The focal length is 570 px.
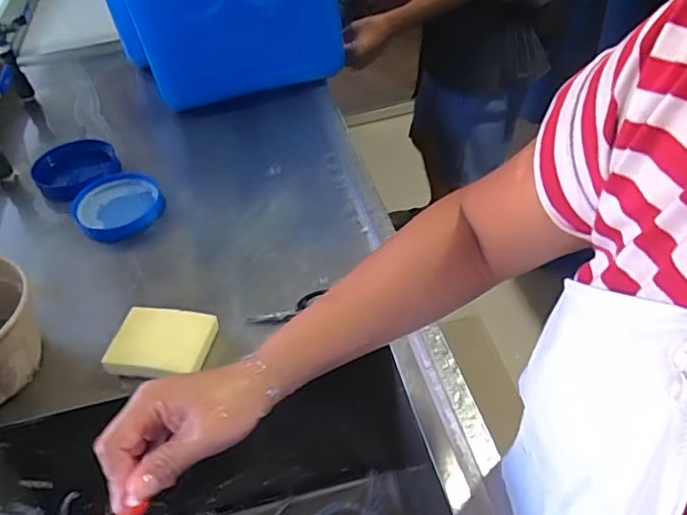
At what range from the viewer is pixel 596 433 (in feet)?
0.910

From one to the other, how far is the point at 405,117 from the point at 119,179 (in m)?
1.779

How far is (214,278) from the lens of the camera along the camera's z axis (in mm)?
714

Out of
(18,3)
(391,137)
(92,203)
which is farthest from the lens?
(391,137)

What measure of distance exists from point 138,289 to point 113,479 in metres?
0.381

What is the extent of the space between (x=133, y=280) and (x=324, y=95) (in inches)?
19.22

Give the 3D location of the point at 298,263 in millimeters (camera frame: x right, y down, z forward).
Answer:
(-58, 8, 727)

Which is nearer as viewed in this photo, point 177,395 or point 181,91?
point 177,395

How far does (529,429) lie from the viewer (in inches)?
13.81

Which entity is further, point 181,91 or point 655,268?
point 181,91

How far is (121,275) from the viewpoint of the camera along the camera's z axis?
0.722m

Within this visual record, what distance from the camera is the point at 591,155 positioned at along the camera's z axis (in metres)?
0.308

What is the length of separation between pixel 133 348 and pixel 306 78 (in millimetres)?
593

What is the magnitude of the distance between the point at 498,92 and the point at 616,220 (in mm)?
962

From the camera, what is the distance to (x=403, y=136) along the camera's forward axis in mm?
2448

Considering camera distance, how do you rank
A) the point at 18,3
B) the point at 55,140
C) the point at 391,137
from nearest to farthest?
1. the point at 55,140
2. the point at 18,3
3. the point at 391,137

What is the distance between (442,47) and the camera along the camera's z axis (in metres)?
1.151

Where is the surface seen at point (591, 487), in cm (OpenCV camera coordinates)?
(12.1, 11.3, 27.8)

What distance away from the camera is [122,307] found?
2.270 feet

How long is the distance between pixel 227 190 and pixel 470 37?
63.4cm

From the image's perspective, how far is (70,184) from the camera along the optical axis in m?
0.837

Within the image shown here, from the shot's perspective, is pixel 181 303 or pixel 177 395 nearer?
pixel 177 395

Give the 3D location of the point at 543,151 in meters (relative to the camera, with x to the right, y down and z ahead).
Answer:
(0.120, -0.064, 0.341)
